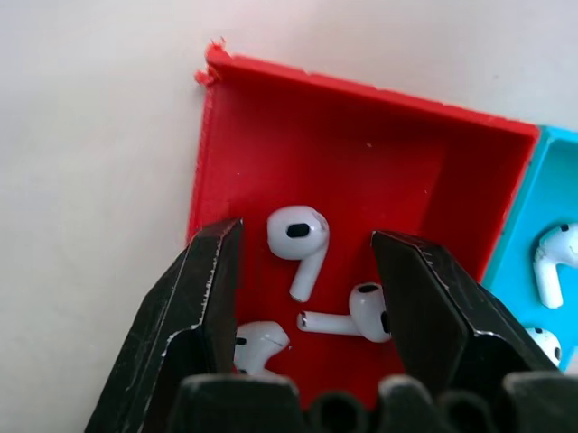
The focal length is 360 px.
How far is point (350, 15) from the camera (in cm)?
9.5
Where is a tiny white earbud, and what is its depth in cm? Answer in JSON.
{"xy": [298, 230], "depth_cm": 9.5}
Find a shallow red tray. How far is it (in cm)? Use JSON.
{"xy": [377, 158], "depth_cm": 10.3}
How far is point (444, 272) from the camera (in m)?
0.076
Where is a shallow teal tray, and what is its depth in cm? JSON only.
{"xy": [546, 200], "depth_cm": 11.3}
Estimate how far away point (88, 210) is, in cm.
10.3
